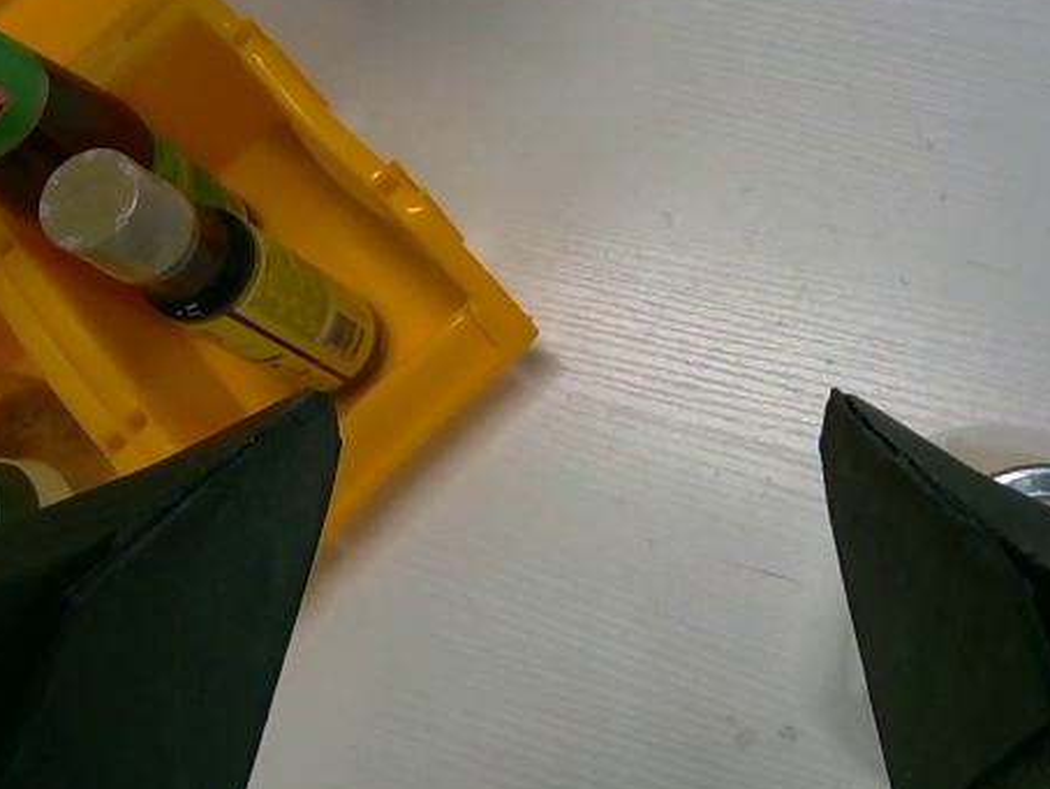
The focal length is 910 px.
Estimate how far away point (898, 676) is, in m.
0.109
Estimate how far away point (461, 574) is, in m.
0.340
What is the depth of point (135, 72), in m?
0.336
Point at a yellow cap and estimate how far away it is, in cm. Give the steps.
Position in the image: (109, 214)
Edges: (94, 263), (145, 169)
Apparent size = sqrt((145 - 94)**2 + (263 - 169)**2) = 107 px
Real size ~ 2.7 cm
Depth = focal length * real size / apparent size = 910 * 2.7 / 107 = 23.0 cm
